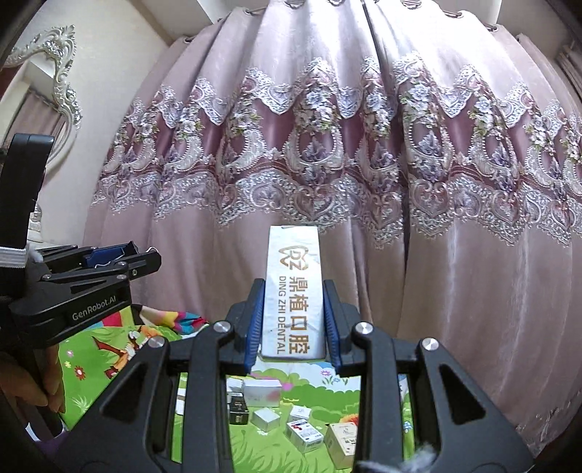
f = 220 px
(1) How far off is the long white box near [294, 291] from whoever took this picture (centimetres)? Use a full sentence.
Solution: As far as I can tell, the long white box near [294, 291] is 10.7 cm from the camera.
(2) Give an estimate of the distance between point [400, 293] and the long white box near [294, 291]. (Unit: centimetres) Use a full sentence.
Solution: A string stretched from point [400, 293] to the long white box near [294, 291] would measure 54.1 cm.
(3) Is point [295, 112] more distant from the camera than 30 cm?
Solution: yes
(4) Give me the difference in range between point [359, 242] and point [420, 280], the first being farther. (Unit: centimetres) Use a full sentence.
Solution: Compared with point [420, 280], point [359, 242] is farther from the lens by 11.7 cm.
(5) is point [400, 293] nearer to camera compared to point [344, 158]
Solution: yes
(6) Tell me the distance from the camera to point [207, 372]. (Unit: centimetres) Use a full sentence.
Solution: The depth of point [207, 372] is 5.6 cm.
